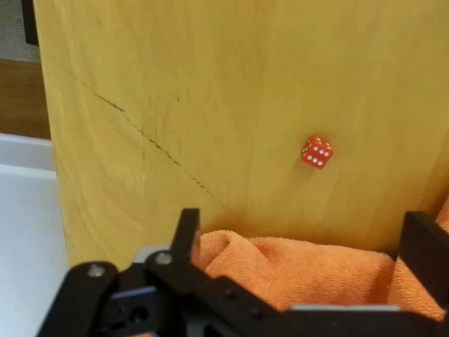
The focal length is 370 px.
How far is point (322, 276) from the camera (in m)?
0.27
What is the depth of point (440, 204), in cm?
26.8
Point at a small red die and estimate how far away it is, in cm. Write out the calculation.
Position in the image: (316, 151)
Edge pixels: (304, 146), (329, 159)
Size in the image = sqrt((329 - 304)^2 + (159 - 146)^2) = 28 px
True size: about 1.9 cm
Depth = focal length * true size / size in the image = 370 * 1.9 / 28 = 25.1 cm
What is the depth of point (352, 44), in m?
0.23
